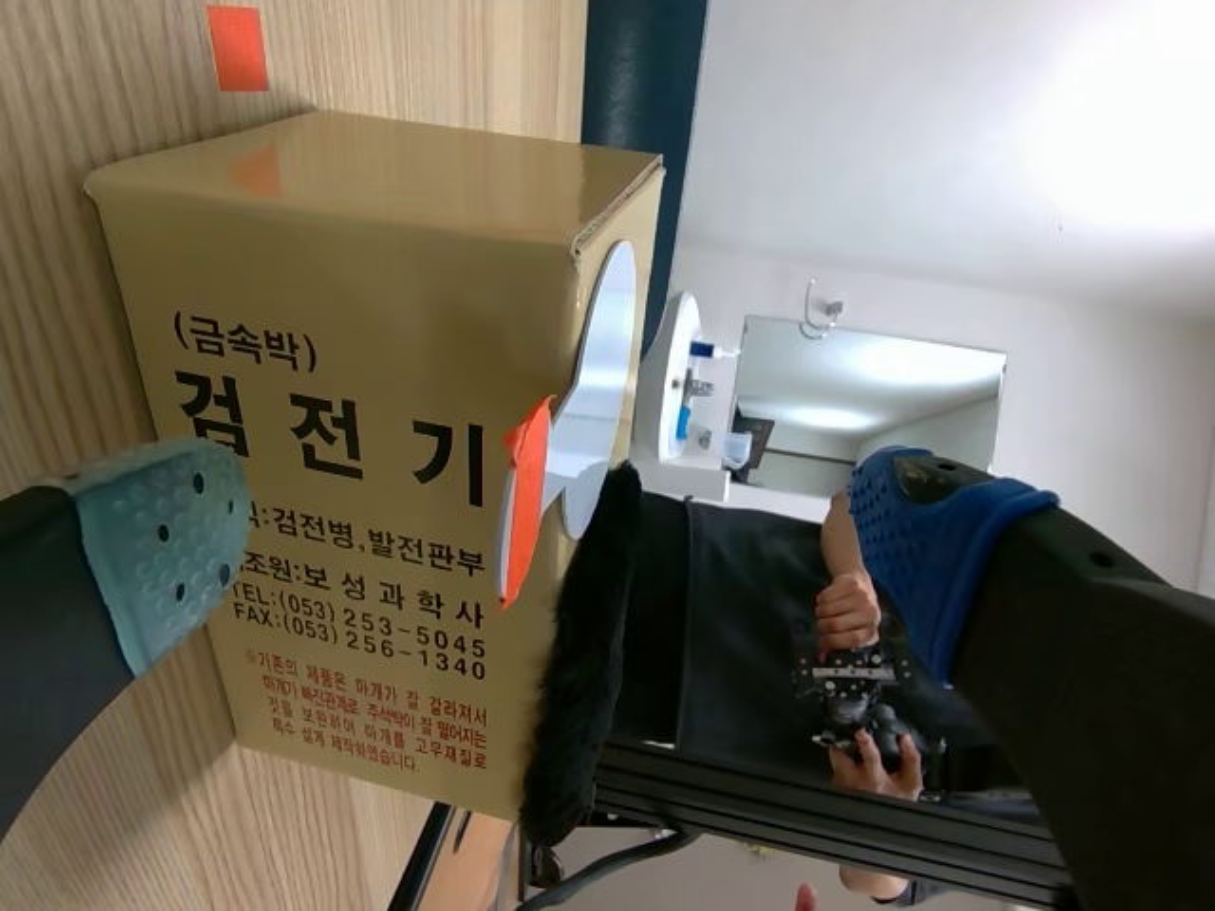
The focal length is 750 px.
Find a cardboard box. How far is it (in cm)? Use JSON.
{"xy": [355, 293], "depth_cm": 14.5}
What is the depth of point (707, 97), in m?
1.696
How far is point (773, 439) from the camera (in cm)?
310.6
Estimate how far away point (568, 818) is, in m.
0.210
